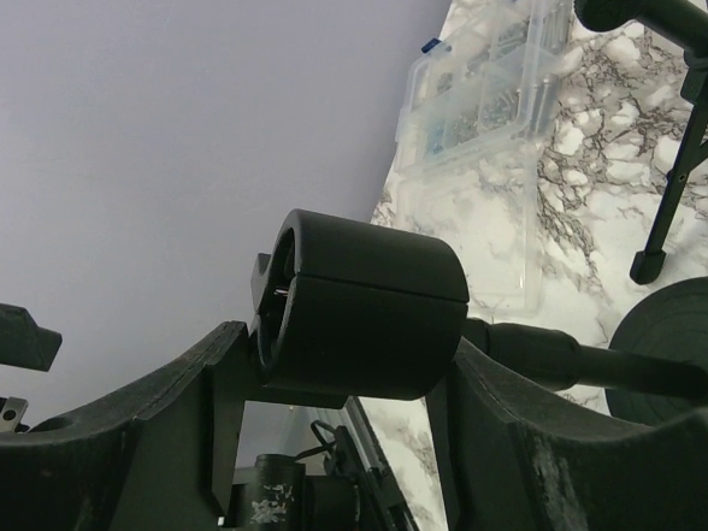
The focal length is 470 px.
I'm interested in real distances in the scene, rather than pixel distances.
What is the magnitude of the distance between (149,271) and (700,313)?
61.2 cm

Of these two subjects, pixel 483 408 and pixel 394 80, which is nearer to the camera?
pixel 483 408

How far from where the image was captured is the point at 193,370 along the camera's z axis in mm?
102

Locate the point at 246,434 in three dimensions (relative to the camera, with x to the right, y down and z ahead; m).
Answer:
(-0.186, 0.292, 0.814)

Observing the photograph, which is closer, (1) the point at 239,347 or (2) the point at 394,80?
(1) the point at 239,347

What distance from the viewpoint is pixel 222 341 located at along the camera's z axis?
12.3cm

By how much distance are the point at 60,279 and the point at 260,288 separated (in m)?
0.593

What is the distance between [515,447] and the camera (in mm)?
64

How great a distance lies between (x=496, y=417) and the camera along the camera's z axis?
0.074 m

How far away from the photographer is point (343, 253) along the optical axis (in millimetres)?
99

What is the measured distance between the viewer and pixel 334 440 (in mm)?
606

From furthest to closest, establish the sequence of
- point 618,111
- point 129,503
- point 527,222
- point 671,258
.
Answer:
point 527,222
point 618,111
point 671,258
point 129,503

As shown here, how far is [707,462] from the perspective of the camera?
1.33 inches

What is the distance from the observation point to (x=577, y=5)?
161 mm

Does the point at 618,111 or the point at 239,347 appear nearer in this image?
the point at 239,347

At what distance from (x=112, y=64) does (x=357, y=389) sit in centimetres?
57.5

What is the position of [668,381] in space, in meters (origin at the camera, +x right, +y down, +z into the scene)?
(0.143, 0.053, 0.211)

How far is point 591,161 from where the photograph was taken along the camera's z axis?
13.10 inches

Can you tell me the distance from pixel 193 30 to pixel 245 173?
17.6 centimetres

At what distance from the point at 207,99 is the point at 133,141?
0.104m

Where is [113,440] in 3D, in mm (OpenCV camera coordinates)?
(-33, 24, 64)

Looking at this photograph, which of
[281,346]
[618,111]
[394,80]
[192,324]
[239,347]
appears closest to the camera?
[281,346]

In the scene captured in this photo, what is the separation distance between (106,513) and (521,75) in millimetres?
429
